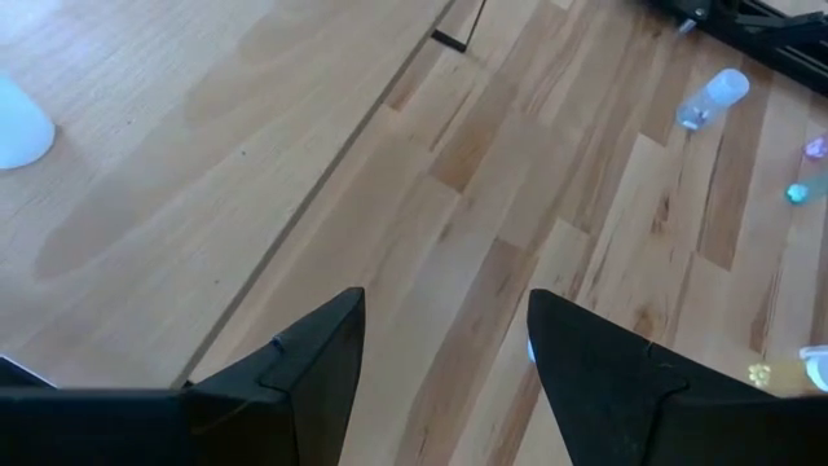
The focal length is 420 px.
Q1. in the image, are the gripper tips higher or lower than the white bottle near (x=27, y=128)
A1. lower

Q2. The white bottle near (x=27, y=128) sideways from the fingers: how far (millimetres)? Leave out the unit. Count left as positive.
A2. 178

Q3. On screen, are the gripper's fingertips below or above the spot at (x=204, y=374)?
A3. above

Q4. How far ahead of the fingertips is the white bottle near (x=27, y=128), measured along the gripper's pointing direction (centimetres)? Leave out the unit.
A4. 8.7

